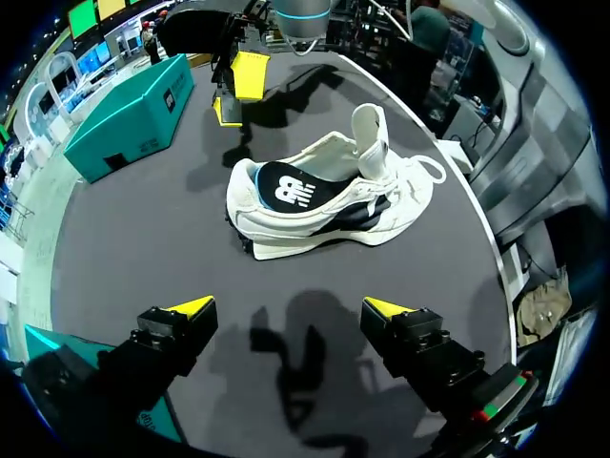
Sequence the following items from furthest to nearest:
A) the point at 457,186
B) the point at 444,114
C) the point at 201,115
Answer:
the point at 444,114 > the point at 201,115 > the point at 457,186

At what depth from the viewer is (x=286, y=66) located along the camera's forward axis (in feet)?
1.80

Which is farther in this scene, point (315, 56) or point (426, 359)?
point (315, 56)

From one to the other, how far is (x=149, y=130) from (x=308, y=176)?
1.152ft

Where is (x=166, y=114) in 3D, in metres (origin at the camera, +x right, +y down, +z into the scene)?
(-0.292, -0.252, 0.321)

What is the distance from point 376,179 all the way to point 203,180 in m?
0.27

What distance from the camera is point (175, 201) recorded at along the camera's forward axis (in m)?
0.29

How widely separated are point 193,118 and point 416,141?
53.6 centimetres

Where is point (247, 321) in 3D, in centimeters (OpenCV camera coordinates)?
(-6.2, 11.2, 22.0)

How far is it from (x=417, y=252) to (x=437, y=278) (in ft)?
0.18

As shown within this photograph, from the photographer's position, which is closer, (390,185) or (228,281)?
(390,185)

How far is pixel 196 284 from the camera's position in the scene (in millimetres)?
236

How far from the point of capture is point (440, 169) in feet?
1.13

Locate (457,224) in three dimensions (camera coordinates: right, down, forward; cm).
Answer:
(29.2, -0.7, 28.7)

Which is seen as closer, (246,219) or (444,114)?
(246,219)

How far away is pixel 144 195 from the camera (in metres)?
0.30

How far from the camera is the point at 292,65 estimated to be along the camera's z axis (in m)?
0.56

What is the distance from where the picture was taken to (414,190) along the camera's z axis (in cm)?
23.2

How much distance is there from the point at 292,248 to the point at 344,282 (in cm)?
7.9

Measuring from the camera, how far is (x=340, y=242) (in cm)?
26.8

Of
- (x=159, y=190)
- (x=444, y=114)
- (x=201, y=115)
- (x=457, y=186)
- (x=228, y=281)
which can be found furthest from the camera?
(x=444, y=114)

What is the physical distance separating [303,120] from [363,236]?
0.923ft

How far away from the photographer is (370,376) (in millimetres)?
190
